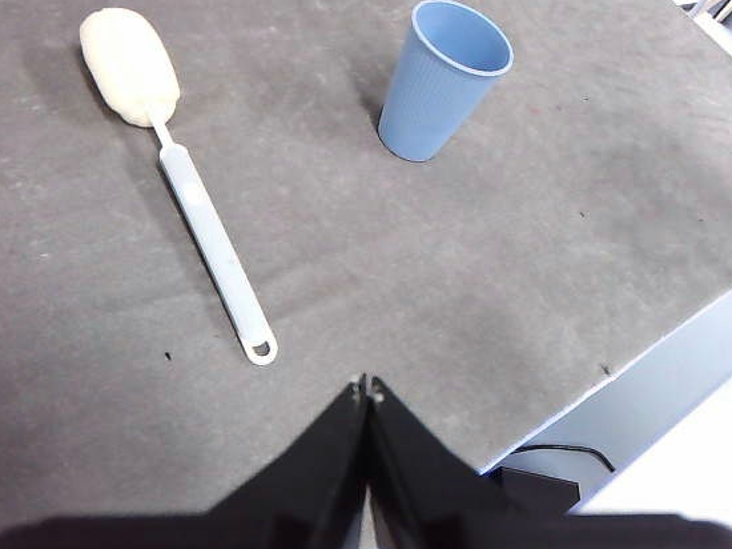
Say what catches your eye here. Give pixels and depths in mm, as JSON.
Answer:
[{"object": "brush", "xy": [198, 208], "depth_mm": 396}, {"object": "cup", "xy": [442, 79], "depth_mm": 440}]

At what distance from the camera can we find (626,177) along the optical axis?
61.5 centimetres

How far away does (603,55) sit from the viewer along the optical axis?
74.3cm

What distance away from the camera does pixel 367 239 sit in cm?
45.5

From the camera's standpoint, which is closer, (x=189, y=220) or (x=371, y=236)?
(x=189, y=220)

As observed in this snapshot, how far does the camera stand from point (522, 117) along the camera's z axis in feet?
2.011

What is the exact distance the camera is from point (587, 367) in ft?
1.506

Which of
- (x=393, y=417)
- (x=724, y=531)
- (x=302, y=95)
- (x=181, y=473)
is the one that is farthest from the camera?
(x=302, y=95)

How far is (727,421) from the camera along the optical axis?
0.476 meters

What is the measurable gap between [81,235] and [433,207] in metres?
0.264

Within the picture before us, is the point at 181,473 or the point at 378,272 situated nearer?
the point at 181,473

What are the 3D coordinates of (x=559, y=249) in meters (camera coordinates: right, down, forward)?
(0.167, -0.021, 0.522)

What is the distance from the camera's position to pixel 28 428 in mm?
308

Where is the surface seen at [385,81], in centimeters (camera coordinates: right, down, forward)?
(1.8, -18.1, 56.9)

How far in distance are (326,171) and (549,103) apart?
29.5 centimetres

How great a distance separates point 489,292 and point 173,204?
241 millimetres

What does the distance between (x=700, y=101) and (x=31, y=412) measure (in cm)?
79.8

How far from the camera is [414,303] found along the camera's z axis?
1.433 feet
